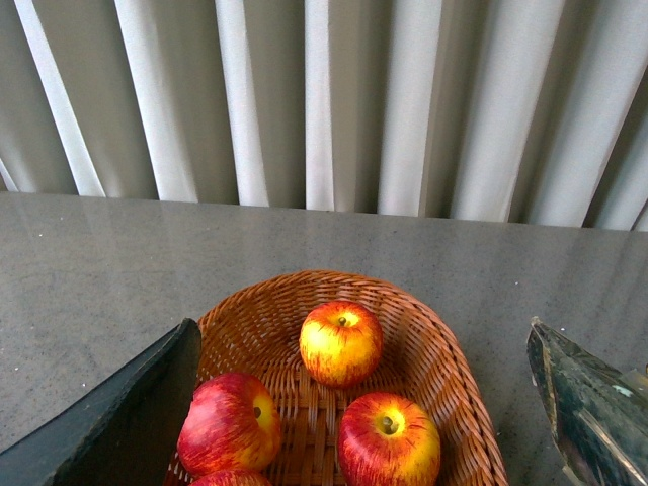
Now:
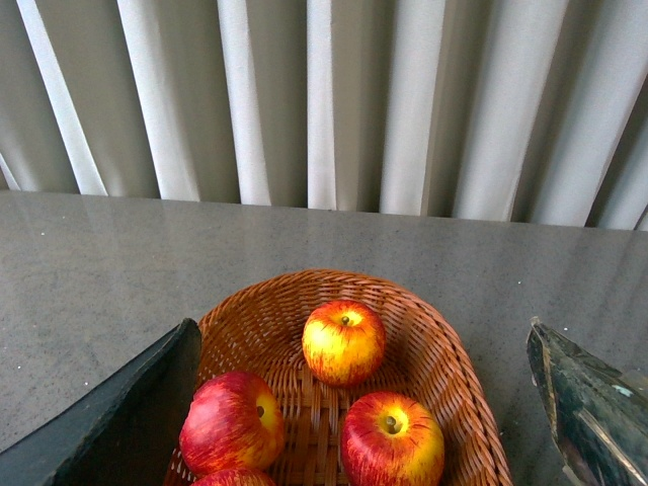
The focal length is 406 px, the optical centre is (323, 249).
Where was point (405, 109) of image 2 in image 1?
[402, 110]
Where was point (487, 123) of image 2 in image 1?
[484, 124]
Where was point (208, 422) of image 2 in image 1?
[204, 423]
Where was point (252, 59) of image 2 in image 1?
[250, 60]
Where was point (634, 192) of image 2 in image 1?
[631, 193]
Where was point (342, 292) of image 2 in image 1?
[340, 292]
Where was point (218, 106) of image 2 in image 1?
[216, 108]
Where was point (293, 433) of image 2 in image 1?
[290, 434]
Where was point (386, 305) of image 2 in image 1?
[383, 306]
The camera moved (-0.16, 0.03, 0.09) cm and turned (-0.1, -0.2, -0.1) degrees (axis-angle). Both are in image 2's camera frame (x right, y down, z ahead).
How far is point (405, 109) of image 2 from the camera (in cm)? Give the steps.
Match in image 1: (402, 110)
Lens distortion: small
Corrected for the turn = (402, 110) rotated by (0.1, 0.2, 0.1) degrees = (404, 109)
Shift in x = 404 − 405 = -1 px, too small to triangulate
Estimated depth ≈ 60.1 cm
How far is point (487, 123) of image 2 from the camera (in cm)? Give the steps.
Match in image 1: (484, 124)
Lens distortion: small
Corrected for the turn = (484, 124) rotated by (0.1, 0.2, 0.1) degrees = (486, 123)
Shift in x = 486 − 487 = -1 px, too small to triangulate
Estimated depth ≈ 60.6 cm
